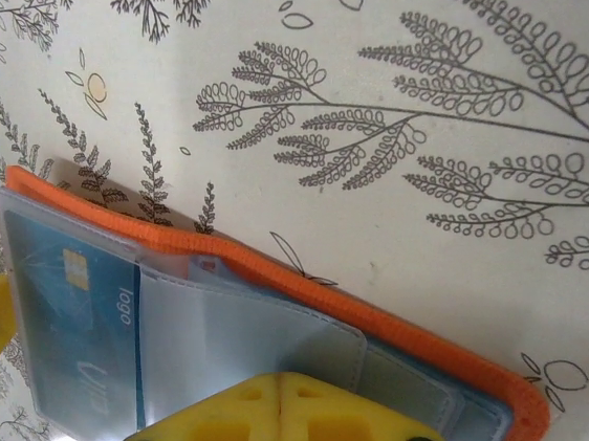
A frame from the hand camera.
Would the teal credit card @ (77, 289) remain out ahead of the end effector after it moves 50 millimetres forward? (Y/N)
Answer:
N.
